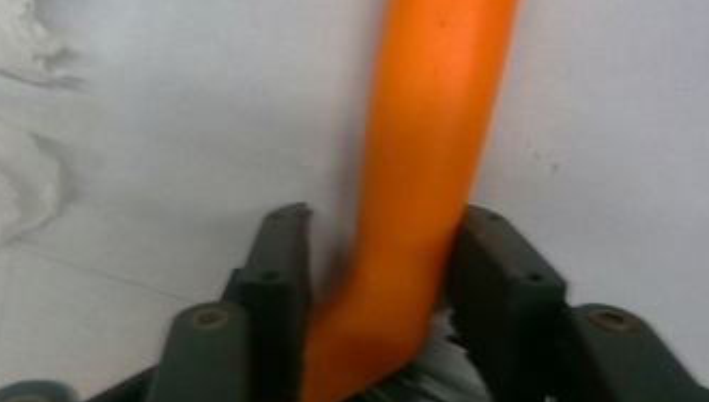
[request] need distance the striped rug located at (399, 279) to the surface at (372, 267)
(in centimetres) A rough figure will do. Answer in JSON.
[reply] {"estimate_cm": null}
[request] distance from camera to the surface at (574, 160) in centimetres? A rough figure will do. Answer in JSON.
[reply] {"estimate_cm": 11}
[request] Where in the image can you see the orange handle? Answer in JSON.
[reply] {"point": [432, 121]}
